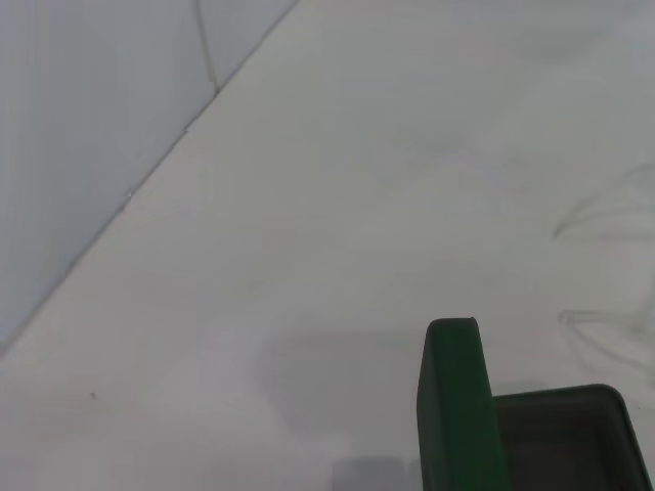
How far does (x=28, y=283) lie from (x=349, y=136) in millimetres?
242

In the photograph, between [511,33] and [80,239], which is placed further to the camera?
[511,33]

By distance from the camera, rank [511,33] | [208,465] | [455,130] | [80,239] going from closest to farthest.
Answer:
[208,465] < [80,239] < [455,130] < [511,33]

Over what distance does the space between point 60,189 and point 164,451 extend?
0.539ft

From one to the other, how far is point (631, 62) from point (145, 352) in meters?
0.432

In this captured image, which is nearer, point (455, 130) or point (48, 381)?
point (48, 381)

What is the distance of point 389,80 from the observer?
51.6 cm

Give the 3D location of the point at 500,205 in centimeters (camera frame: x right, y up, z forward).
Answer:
(11.8, 2.8, 40.8)

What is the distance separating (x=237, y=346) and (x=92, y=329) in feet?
0.293

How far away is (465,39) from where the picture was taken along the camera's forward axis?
1.801 ft

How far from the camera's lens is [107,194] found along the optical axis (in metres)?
0.414

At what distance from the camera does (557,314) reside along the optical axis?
34.7 centimetres

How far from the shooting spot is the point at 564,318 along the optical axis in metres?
0.345

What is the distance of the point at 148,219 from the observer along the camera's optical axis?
0.427 metres

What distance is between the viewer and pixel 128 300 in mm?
381

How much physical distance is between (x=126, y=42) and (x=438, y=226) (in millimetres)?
223

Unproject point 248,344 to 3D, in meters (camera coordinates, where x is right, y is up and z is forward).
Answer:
(-0.041, -0.055, 0.353)

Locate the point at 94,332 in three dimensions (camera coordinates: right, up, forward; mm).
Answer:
(-132, -50, 368)

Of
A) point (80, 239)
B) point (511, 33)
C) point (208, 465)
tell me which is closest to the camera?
point (208, 465)

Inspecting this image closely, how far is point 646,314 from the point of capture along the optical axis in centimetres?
34.3

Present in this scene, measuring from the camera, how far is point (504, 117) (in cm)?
47.0

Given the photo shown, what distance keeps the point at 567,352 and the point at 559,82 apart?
0.254 metres

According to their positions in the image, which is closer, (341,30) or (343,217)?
(343,217)
